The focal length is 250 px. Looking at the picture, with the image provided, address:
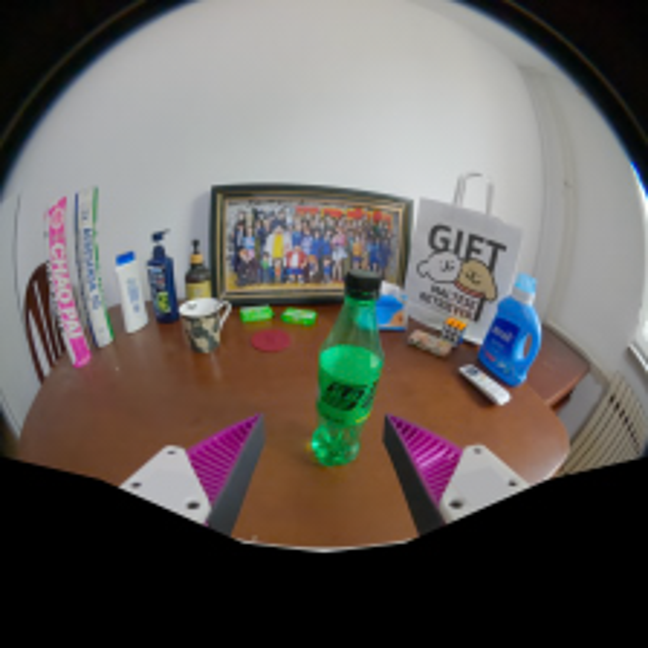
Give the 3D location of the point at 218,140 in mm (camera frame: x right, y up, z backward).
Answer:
(-315, 544, -552)

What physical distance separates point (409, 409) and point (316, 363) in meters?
0.20

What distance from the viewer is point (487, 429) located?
34.3 cm

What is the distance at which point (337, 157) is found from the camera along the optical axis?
2.174 ft

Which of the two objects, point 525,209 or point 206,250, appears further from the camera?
point 525,209

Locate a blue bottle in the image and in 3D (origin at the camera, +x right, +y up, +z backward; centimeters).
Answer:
[516, 331], at (41.4, -1.8, -42.9)

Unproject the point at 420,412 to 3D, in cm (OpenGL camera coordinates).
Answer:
(16.5, -15.2, -39.2)

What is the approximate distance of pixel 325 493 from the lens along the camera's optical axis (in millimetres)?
257

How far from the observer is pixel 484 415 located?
37.6 centimetres

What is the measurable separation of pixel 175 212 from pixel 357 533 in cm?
86.1

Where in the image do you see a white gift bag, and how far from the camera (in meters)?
(458, 256), 0.577 meters

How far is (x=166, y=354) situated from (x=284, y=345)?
272 millimetres

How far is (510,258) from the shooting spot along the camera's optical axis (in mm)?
477

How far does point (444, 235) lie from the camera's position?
58.9cm

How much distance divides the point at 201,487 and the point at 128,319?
0.64 metres

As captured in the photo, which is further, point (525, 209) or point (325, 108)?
point (525, 209)

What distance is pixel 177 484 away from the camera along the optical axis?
6.8 centimetres

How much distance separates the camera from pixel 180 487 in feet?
0.22

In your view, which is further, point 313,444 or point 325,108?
point 325,108
